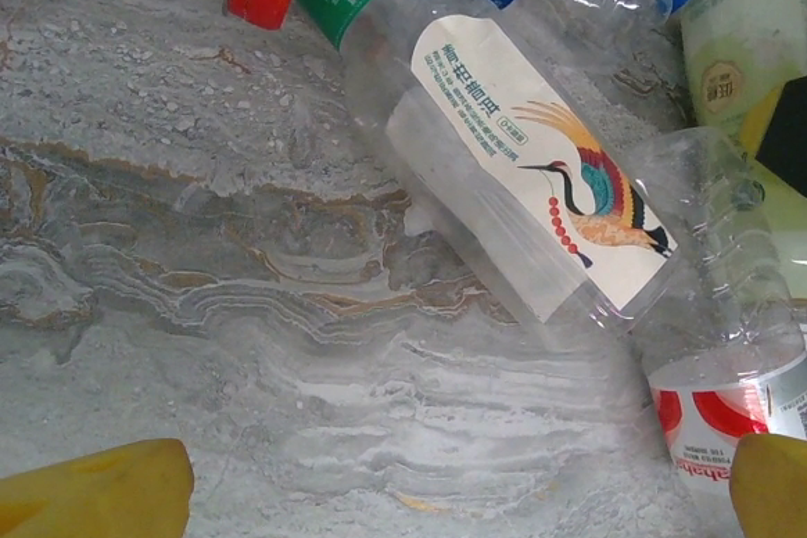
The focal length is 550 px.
TCP line-up move for the bird-label bottle at <486, 140>: Right 0.010 m, up 0.029 m
the bird-label bottle at <486, 140> ahead of fingertips along the gripper's pointing direction: 0.119 m
